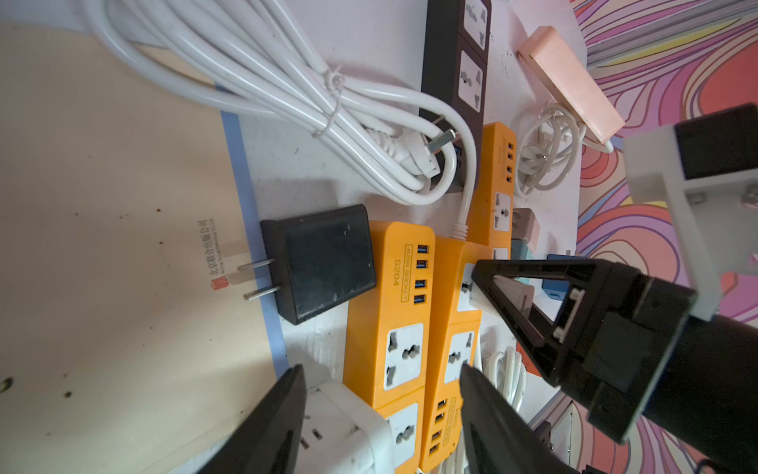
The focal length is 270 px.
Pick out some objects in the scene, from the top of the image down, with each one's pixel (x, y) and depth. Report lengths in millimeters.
- black power adapter: [456, 50], 193 mm
- coiled white cable: [257, 51], 105 mm
- pink power strip: [545, 51], 303 mm
- coiled white cable: [533, 162], 336 mm
- beige paper sheet: [119, 201], 99 mm
- orange power strip: [489, 220], 242 mm
- black power adapter: [318, 262], 132 mm
- orange power strip: [454, 324], 196 mm
- orange power strip: [388, 330], 160 mm

